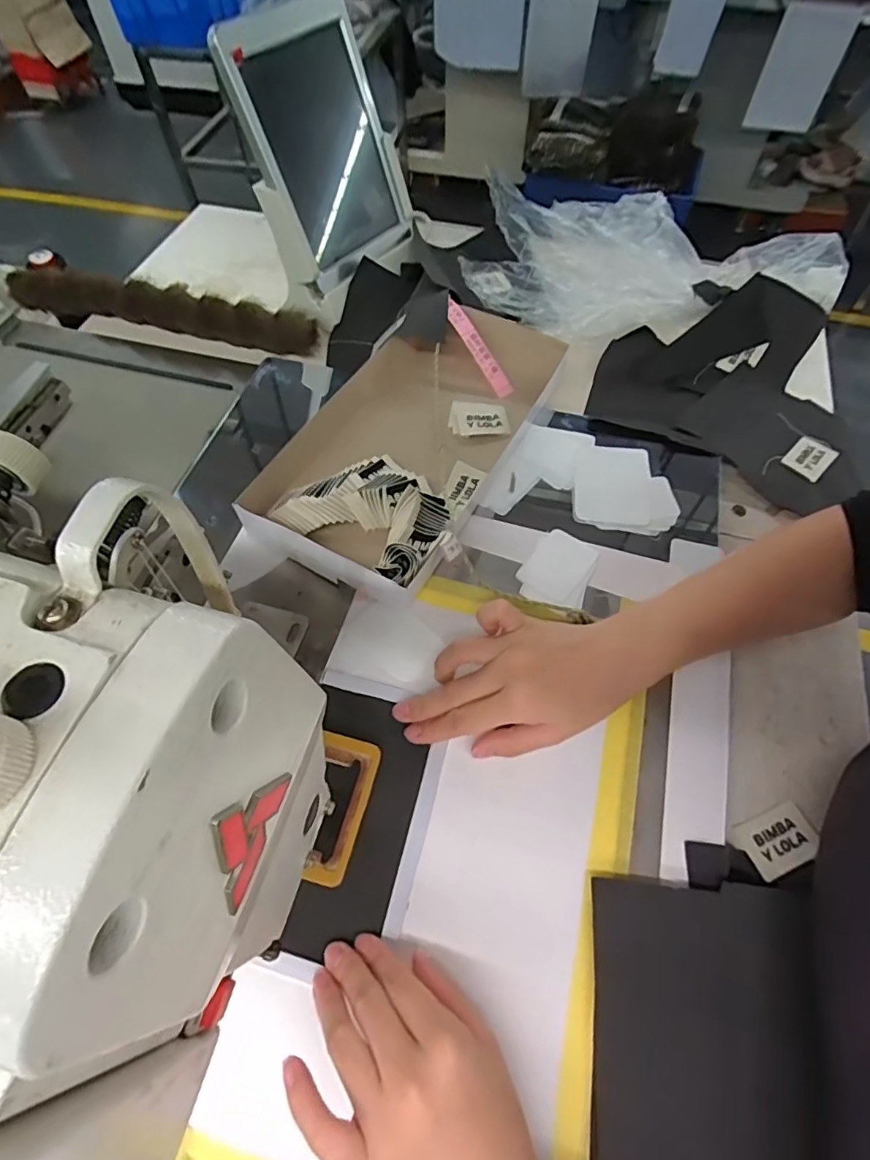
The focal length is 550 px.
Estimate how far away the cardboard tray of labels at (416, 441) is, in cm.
48.6
